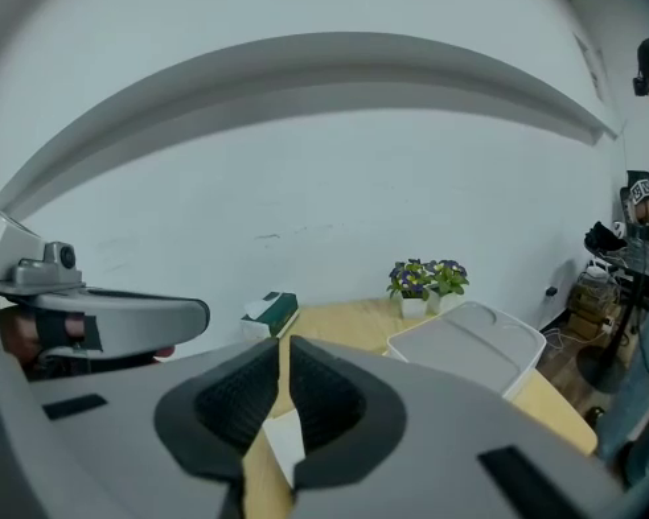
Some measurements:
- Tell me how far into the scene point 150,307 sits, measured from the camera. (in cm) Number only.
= 8.3
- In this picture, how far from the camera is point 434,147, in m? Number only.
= 0.582
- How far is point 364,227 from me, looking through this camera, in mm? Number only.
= 615
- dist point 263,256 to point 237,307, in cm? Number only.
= 20.1
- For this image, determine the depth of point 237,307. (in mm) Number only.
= 619
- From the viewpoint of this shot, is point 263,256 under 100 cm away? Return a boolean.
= True
